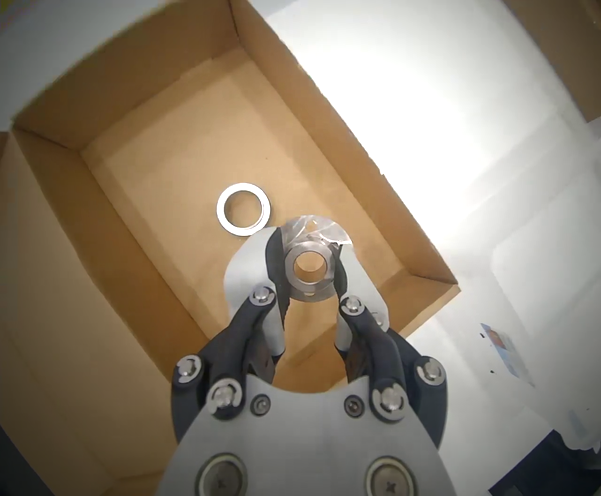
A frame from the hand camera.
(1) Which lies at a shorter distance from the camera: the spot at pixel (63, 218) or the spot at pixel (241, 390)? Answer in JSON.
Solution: {"answer": "spot at pixel (241, 390)"}
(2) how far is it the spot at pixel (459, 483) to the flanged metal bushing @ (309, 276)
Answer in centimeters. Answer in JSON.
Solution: {"answer_cm": 33.8}
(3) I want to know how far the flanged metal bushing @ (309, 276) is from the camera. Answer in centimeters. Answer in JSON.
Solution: {"answer_cm": 14.2}
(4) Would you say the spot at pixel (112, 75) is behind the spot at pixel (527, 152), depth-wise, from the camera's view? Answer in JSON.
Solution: {"answer": false}
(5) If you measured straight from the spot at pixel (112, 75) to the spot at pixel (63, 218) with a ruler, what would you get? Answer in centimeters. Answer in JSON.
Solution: {"answer_cm": 12.7}
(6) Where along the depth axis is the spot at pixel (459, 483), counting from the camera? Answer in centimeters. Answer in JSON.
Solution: {"answer_cm": 23.8}
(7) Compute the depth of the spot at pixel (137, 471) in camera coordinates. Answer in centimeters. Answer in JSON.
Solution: {"answer_cm": 20.8}
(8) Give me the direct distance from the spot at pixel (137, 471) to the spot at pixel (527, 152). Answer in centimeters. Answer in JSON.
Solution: {"answer_cm": 55.5}
